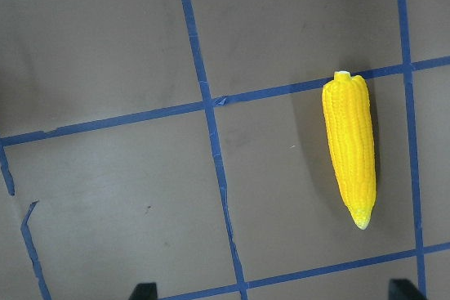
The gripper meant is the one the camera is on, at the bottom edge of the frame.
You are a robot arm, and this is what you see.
**How far does the corn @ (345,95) sit to either side of the jaws? (Unit: meters) Just the number. Count left as positive.**
-0.095

**Measure how far the corn sits above or below the gripper's centerline in the wrist view. (Unit: meters) Just the number. Use signs: + is down.**
-0.094

**How far forward must the end effector still travel before its fingertips draw even with the corn? (Unit: meters) Just the number.**
0.257

